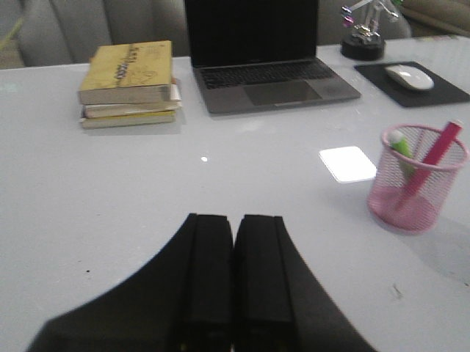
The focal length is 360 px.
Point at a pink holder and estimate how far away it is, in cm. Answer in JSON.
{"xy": [407, 208], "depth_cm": 41.4}
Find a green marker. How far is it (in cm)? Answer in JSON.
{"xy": [397, 139], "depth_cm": 39.2}
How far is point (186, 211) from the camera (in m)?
0.455
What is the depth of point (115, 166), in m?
0.532
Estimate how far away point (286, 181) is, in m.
0.507
